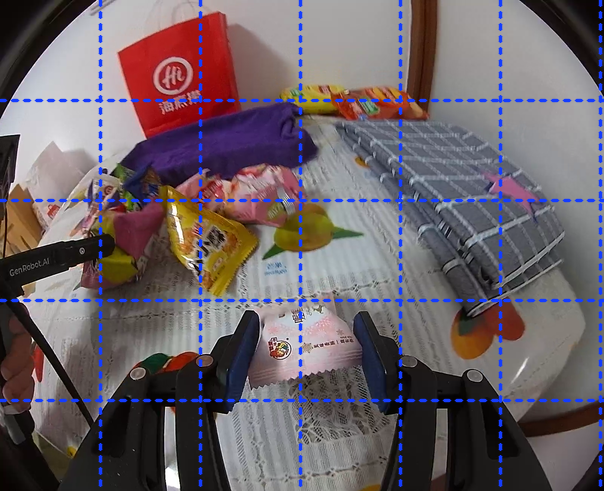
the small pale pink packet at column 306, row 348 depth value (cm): 9.6
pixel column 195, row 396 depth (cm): 5.6
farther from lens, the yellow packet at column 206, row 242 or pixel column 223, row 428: yellow packet at column 206, row 242
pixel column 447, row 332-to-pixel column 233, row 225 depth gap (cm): 4.2
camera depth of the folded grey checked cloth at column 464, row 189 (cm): 19.6
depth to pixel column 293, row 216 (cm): 21.8
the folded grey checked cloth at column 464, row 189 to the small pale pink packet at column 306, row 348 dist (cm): 22.3
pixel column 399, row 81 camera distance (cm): 47.9
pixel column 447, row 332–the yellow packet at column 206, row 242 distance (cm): 18.6
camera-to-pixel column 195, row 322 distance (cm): 15.2
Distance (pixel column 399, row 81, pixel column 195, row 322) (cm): 72.2
